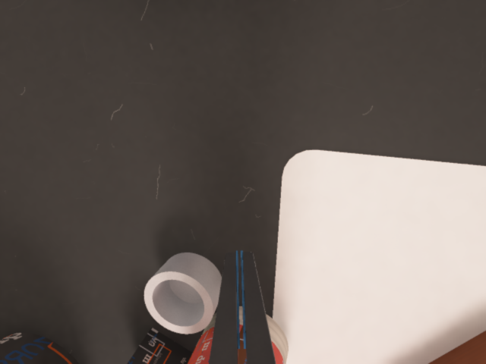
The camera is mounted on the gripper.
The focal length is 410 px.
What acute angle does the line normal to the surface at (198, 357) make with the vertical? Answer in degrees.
89°.

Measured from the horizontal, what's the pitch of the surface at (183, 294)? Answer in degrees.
1°.

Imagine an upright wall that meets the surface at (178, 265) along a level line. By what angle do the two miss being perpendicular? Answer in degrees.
87°.

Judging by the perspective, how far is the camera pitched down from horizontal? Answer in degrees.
65°.

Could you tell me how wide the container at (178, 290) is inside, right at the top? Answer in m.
0.03 m.

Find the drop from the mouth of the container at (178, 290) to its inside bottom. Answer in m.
0.02 m.

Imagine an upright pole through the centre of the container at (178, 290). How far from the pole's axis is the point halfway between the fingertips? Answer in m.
0.07 m.

